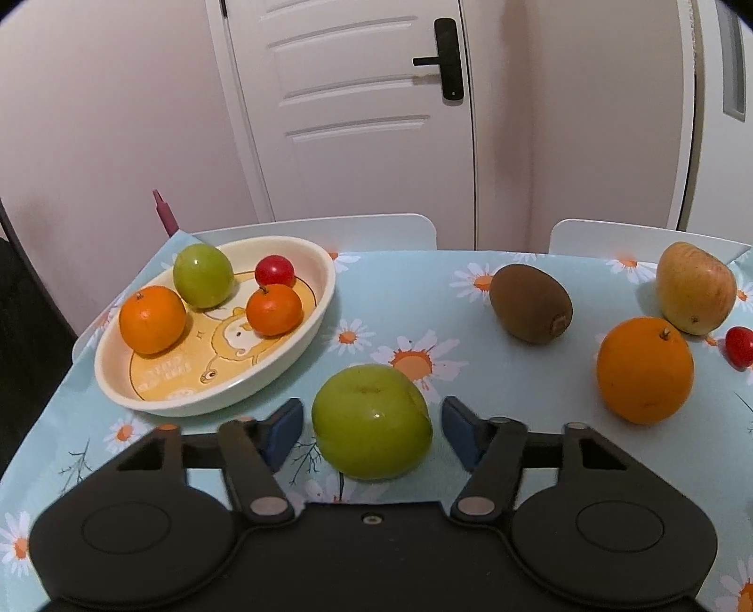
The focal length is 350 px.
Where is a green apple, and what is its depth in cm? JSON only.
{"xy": [371, 421], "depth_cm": 12.4}
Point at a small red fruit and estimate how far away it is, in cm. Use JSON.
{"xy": [274, 270], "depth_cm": 26.9}
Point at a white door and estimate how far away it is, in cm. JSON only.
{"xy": [357, 103], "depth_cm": 95.6}
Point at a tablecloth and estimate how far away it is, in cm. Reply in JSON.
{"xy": [376, 301], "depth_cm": 26.3}
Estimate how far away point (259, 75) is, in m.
0.919
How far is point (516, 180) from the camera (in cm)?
101.6
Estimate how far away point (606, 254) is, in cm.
26.4
